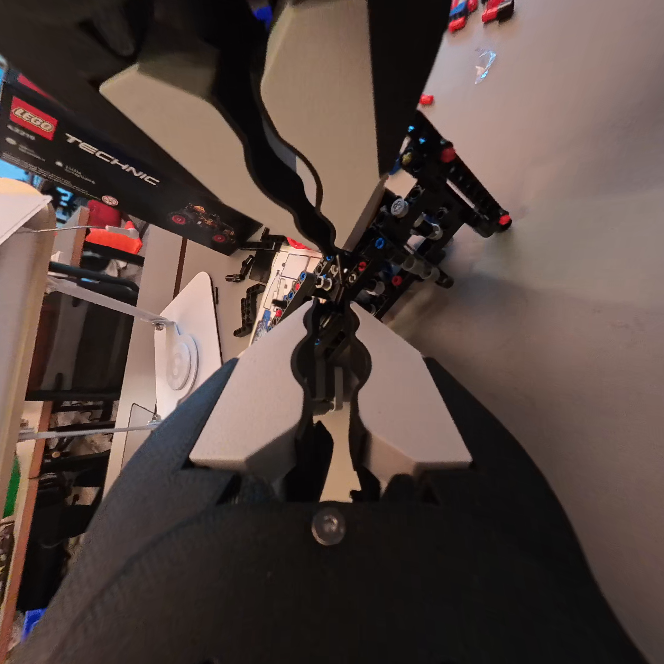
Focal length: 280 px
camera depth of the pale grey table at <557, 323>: 14.0 cm
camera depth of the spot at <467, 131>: 18.2 cm
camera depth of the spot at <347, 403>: 20.9 cm
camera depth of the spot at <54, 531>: 126.3 cm
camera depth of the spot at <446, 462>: 6.3 cm
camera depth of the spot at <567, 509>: 12.8 cm
